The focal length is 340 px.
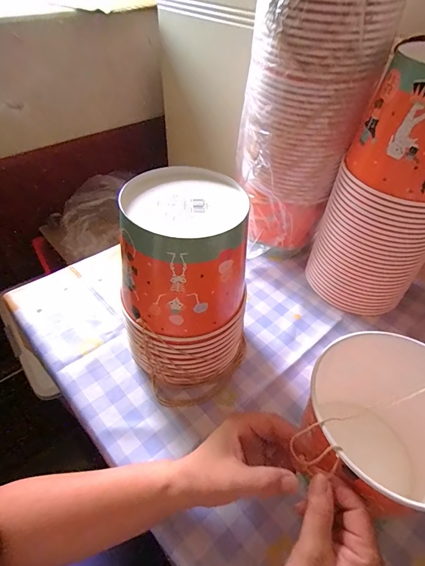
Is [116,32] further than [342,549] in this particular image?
Yes

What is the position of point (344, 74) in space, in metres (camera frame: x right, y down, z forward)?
(0.160, -0.252, 0.424)

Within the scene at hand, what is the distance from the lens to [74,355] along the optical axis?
477 millimetres

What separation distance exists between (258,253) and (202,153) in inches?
28.30

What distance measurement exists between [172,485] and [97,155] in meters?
1.05

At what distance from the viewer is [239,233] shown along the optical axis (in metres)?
0.33

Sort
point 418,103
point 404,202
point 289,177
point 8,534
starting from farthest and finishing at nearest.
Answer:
point 289,177
point 404,202
point 418,103
point 8,534

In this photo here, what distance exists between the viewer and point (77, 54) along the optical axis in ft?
3.04

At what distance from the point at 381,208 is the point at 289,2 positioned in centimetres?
26.5

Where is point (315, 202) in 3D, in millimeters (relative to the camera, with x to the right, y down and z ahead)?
(167, -129, 557)

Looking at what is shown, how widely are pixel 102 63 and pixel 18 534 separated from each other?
113.4 centimetres

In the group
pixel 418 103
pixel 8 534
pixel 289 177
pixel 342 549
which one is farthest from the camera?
pixel 289 177

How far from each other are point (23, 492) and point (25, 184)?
917mm

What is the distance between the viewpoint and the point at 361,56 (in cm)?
41.5

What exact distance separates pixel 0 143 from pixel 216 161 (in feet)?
2.23

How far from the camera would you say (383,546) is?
33.2 cm

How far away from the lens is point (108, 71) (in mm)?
1044

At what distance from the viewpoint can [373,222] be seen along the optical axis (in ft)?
1.56

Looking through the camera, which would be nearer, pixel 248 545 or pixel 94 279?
pixel 248 545

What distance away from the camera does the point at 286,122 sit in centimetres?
46.6

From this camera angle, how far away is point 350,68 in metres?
0.42

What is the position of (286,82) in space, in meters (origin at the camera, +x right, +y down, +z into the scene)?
(0.091, -0.244, 0.427)

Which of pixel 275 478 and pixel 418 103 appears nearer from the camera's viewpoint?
pixel 275 478
